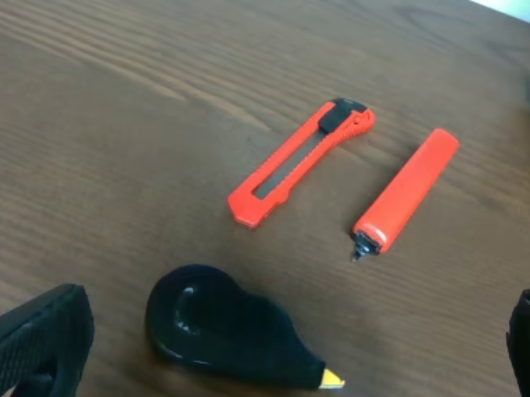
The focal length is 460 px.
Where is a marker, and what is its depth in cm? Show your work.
Position in the image: (406, 188)
Opposite edges: (395, 177), (423, 200)
Size in the image = sqrt((423 - 395)**2 + (200 - 177)**2) = 36 px
True size ~ 2.2 cm
Distance from the camera = focal length * true size / size in the image = 460 * 2.2 / 36 = 28.1 cm
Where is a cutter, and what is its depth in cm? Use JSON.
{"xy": [298, 161], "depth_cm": 29.4}
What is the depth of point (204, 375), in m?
0.204
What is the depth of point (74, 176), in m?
0.254
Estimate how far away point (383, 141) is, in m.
0.346
